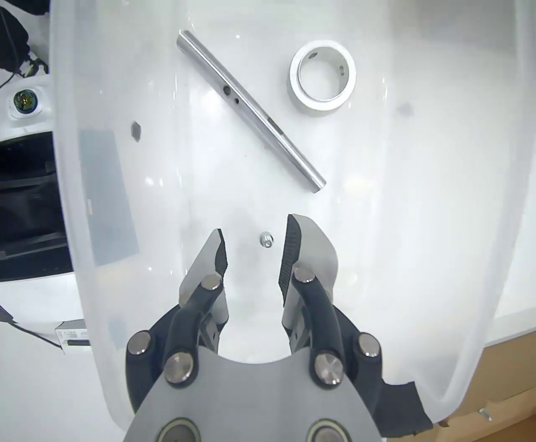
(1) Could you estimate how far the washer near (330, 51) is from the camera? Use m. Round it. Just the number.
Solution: 0.15
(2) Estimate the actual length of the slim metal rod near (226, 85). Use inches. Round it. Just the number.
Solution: 7
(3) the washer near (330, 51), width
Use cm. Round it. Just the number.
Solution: 5
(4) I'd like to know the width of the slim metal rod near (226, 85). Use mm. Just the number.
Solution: 17
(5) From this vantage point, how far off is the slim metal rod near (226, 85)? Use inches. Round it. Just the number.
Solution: 6
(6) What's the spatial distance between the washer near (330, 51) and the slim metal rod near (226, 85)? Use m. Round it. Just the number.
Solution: 0.09
